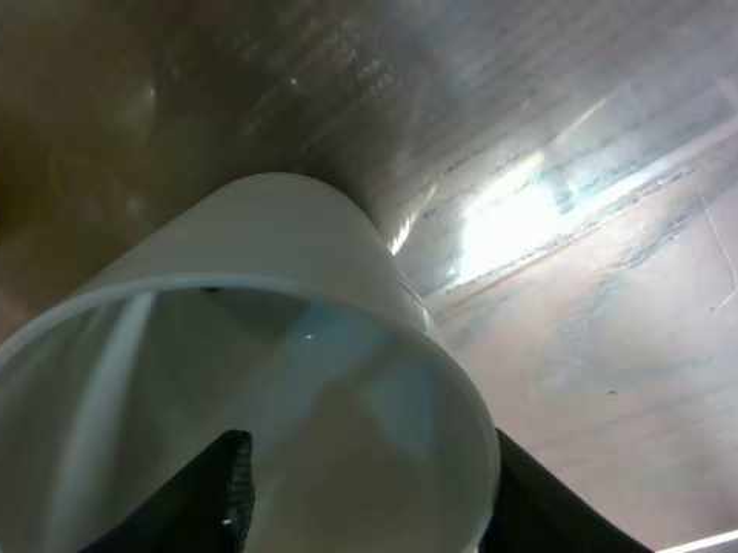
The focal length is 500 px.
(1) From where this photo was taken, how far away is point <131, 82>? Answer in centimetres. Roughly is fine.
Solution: 12 cm.
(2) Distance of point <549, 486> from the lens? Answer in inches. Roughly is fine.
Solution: 3 in.
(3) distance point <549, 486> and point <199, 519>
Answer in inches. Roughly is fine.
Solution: 2 in.
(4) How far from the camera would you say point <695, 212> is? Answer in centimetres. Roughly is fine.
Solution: 14 cm.
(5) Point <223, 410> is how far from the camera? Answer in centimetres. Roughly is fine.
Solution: 13 cm.
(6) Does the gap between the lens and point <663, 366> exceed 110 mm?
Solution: Yes.
